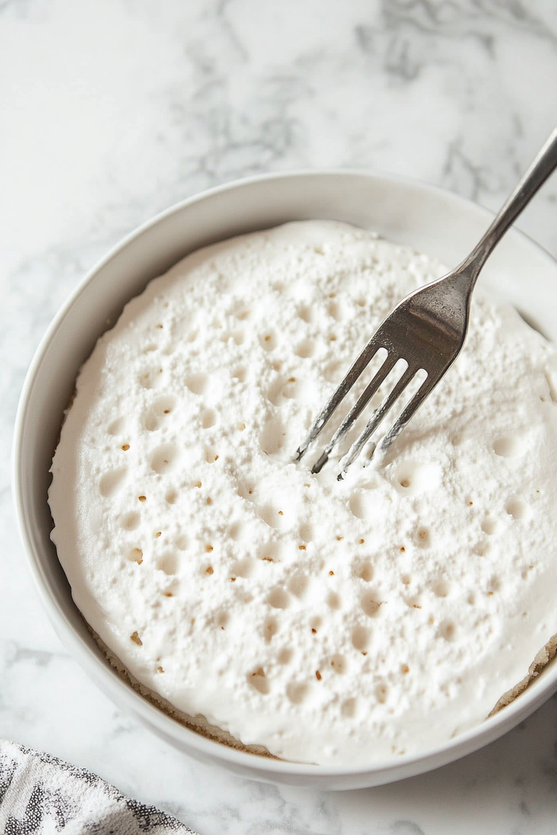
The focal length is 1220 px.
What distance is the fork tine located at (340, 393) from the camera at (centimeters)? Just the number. 40.3
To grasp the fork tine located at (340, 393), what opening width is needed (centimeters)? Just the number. 0.4
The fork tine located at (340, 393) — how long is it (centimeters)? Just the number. 5.0
